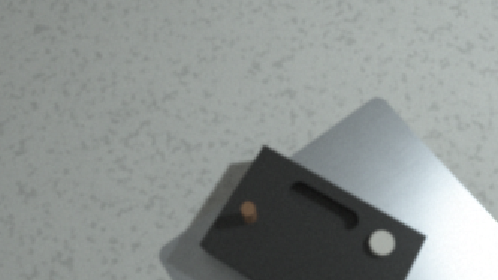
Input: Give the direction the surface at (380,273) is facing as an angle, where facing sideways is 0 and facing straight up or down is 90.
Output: about 90 degrees
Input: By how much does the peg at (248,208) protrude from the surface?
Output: about 29 millimeters
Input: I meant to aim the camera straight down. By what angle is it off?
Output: about 22 degrees
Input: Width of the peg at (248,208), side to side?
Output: about 11 millimeters
